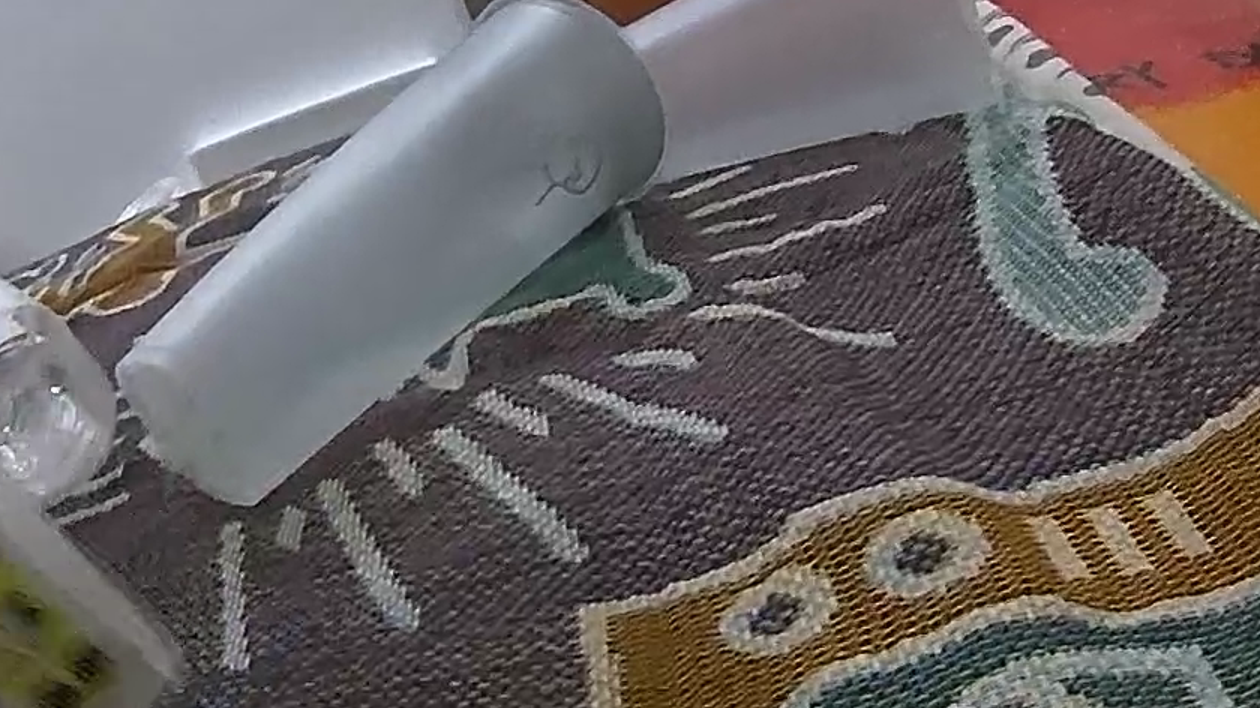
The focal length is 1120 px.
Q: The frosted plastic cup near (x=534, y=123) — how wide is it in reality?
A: 65 millimeters
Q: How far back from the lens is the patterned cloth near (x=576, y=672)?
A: 202 millimeters
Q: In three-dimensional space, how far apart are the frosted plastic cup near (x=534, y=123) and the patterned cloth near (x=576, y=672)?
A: 188 millimeters
